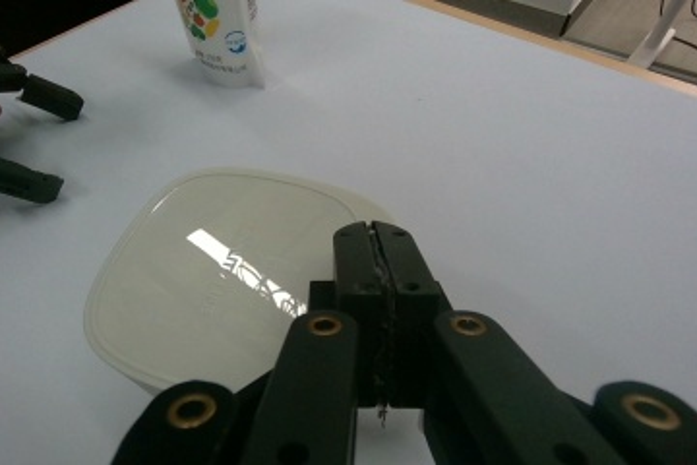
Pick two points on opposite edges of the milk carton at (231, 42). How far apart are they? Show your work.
Actual size ≈ 5.6 cm
Edge pixels: (191, 47), (256, 40)
Size in pixels = √((256 - 191)² + (47 - 40)²) = 65 px
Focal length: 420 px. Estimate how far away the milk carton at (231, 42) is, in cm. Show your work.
Depth = focal length × actual size / size in pixels = 420 × 5.6 / 65 = 36.2 cm
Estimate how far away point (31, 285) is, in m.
0.259
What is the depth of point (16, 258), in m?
0.271
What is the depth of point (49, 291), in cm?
25.5
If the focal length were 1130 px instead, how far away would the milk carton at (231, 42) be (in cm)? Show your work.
Depth = focal length × actual size / size in pixels = 1130 × 5.6 / 65 = 97.4 cm
